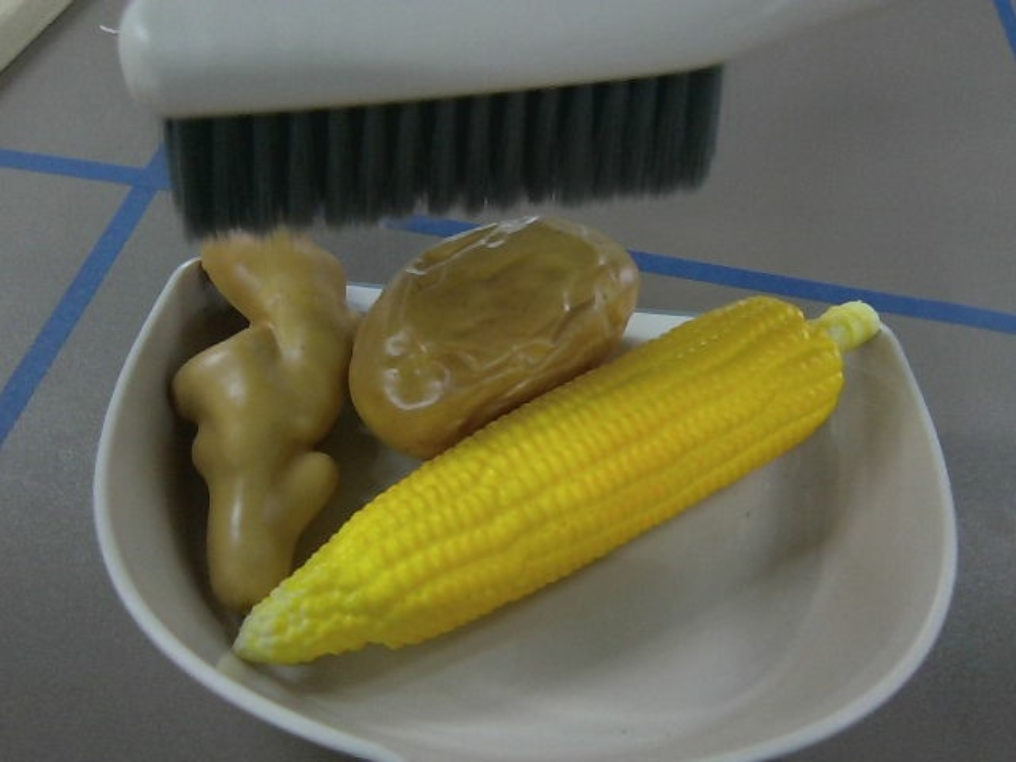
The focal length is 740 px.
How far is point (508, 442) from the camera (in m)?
0.189
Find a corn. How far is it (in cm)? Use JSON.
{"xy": [588, 478], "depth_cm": 18.6}
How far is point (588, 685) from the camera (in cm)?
20.3
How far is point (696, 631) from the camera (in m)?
0.213
